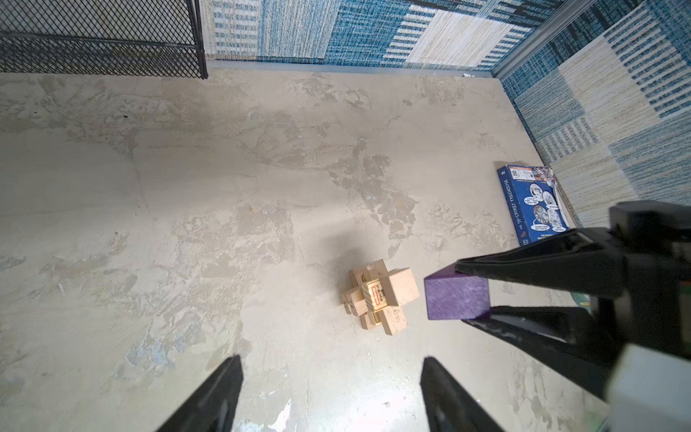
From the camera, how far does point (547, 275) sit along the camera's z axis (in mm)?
131

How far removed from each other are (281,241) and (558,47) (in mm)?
800

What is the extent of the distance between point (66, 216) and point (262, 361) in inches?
10.18

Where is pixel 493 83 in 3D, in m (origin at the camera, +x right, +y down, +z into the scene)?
(0.443, -0.320, 0.662)

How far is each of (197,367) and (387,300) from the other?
0.21 meters

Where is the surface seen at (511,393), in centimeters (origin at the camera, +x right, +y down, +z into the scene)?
(28.1, 27.0, 37.8)

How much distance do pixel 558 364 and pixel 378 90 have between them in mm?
470

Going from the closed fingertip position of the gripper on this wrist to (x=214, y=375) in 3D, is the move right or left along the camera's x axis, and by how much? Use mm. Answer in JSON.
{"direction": "left", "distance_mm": 37}

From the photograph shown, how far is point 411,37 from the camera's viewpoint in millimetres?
508

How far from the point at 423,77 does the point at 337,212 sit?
1.312 feet

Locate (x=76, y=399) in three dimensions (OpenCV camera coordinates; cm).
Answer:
(-23.3, 16.4, 22.1)

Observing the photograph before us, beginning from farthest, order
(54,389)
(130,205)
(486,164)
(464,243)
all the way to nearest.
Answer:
1. (486,164)
2. (464,243)
3. (130,205)
4. (54,389)

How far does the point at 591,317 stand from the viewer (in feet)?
0.51

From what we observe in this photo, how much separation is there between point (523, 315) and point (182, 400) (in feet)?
1.03

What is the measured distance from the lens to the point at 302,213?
35.2 cm

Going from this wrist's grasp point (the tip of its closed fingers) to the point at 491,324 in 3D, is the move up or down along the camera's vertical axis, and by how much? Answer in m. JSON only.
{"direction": "down", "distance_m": 0.020}

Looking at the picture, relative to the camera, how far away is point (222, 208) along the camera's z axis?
1.039 ft

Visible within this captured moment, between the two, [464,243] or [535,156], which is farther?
[535,156]

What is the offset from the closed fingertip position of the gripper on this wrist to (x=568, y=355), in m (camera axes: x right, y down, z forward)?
(0.127, 0.022, 0.034)

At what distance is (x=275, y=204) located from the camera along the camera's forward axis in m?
0.34

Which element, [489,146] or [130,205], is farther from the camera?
[489,146]

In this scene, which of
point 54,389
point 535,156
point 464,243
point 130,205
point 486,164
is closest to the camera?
point 54,389

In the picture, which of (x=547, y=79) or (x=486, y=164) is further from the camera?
(x=547, y=79)

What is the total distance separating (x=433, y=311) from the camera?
0.17m

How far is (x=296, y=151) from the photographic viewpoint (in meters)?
0.38

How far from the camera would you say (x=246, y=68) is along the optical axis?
15.74 inches

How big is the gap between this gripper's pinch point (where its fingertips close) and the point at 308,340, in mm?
234
